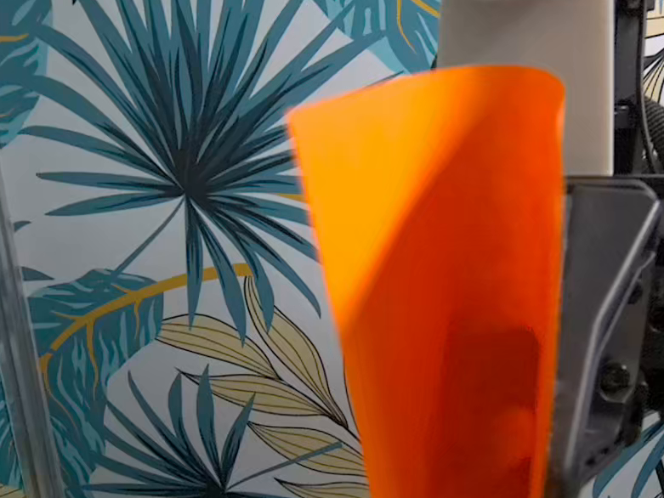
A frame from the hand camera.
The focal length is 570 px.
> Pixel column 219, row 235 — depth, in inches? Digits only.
29.5
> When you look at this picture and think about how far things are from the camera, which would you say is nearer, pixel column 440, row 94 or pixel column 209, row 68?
pixel column 440, row 94
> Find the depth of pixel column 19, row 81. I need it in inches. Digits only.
29.7
